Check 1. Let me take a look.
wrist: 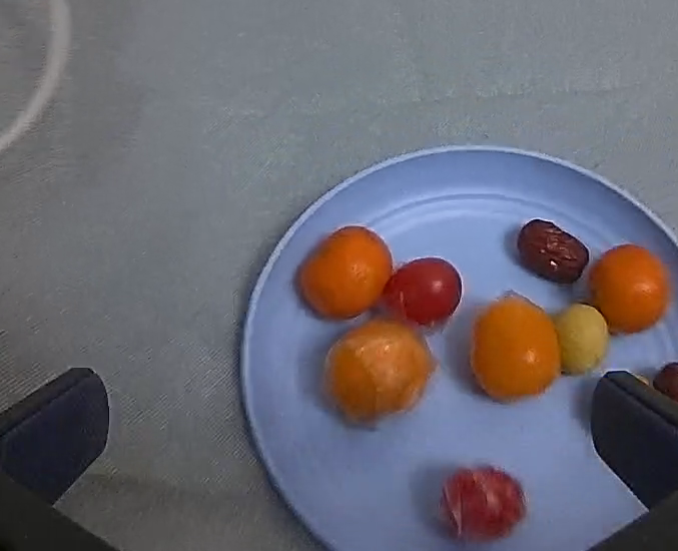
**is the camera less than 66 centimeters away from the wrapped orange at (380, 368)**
Yes

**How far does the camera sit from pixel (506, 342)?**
27.8 centimeters

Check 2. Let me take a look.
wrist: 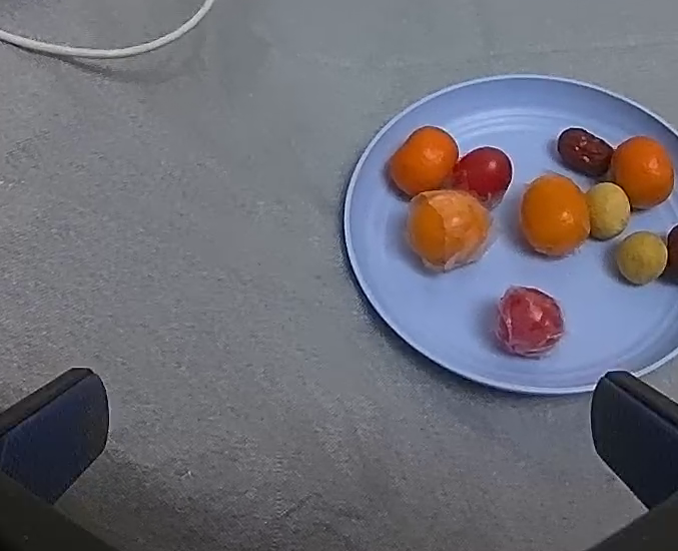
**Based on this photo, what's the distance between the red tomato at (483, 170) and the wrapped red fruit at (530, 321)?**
9.0 centimeters

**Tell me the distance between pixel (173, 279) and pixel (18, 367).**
7.5 centimeters

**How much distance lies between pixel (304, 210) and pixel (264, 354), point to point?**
9.2 centimeters

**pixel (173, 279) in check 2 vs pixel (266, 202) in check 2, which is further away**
Pixel (266, 202) in check 2

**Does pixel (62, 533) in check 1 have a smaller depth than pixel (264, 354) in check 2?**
Yes

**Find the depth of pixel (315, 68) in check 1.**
38.2 centimeters

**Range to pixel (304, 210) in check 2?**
36.9 centimeters

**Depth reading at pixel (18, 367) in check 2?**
23.6 centimeters

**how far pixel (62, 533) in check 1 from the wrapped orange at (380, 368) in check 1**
19.9 centimeters

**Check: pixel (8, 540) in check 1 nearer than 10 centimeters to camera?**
Yes

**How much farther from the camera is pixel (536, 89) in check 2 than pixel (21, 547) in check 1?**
34.0 centimeters

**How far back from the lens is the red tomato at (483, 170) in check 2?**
37.2 centimeters

